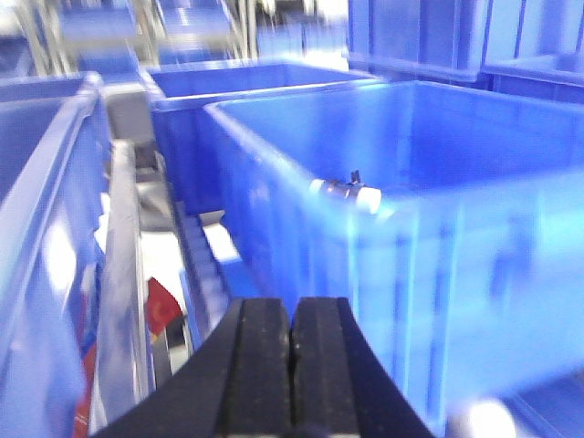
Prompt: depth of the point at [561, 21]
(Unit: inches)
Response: The camera is 28 in from the point at [561, 21].

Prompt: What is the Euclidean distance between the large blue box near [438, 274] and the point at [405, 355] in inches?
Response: Roughly 2 in.

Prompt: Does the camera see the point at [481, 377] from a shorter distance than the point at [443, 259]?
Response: no

